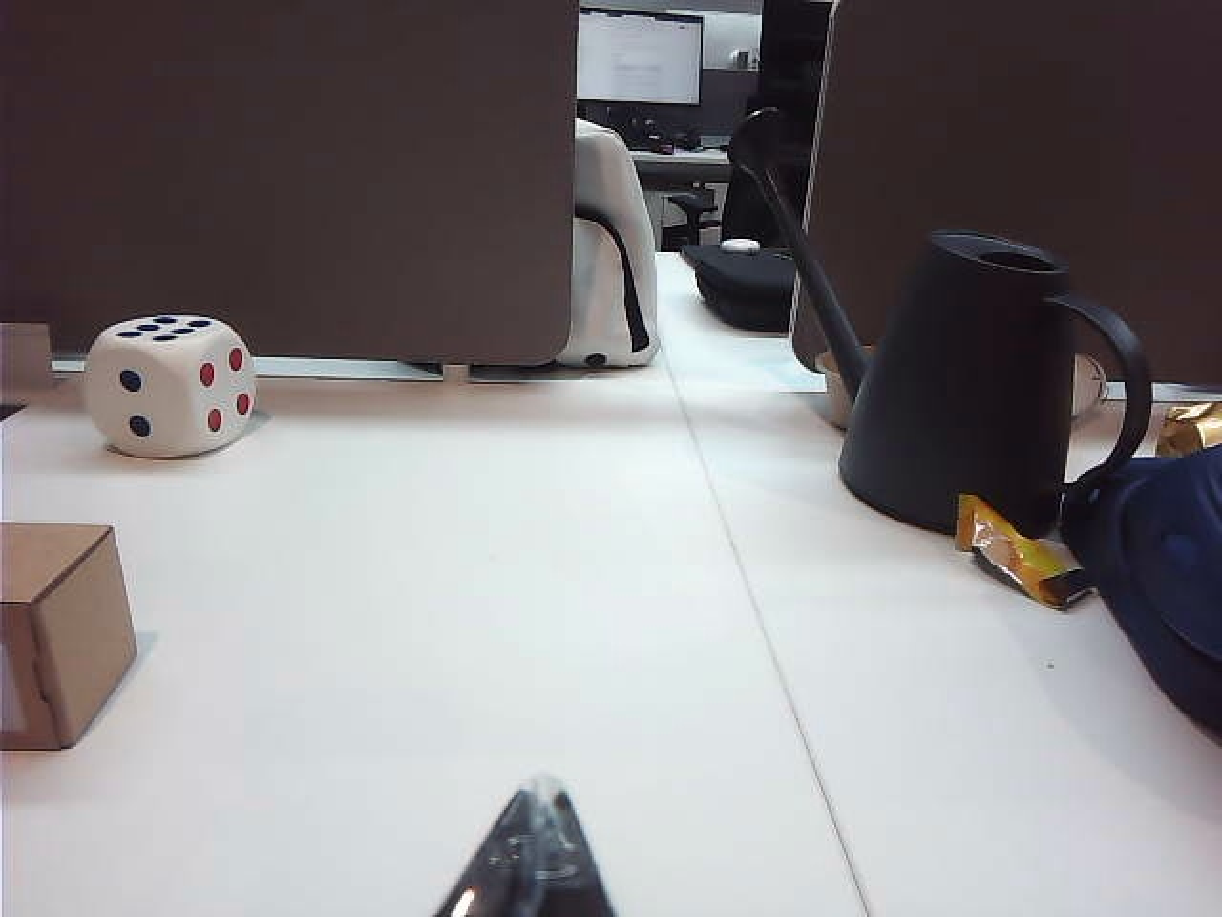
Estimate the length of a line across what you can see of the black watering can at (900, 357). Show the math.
Actual size ≈ 17.6 cm
Endpoints: (840, 471), (967, 232)
Apparent size = √((967 − 840)² + (471 − 232)²) = 271 px
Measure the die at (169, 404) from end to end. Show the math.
Actual size ≈ 10.1 cm
Endpoints: (169, 316), (169, 455)
Apparent size = 455 − 316 = 139 px
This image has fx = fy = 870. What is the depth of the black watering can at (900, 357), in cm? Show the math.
Distance = focal length × actual size / apparent size = 870 × 17.6 / 271 = 56.5 cm
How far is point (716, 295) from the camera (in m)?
1.023
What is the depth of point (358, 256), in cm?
71.2
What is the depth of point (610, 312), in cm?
78.6
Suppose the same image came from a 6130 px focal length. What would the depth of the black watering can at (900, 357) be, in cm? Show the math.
Distance = focal length × actual size / apparent size = 6130 × 17.6 / 271 = 398.1 cm
